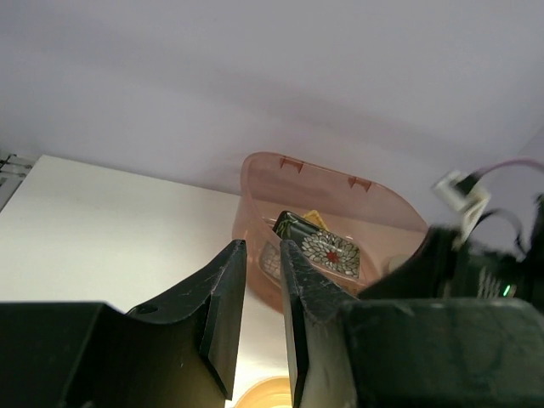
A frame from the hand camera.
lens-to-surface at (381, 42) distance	25 inches.
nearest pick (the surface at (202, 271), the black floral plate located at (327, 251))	The surface at (202, 271).
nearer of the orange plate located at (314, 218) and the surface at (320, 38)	The surface at (320, 38).
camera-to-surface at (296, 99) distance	27 inches.
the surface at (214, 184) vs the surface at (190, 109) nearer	The surface at (190, 109).
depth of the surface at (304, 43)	24 inches.
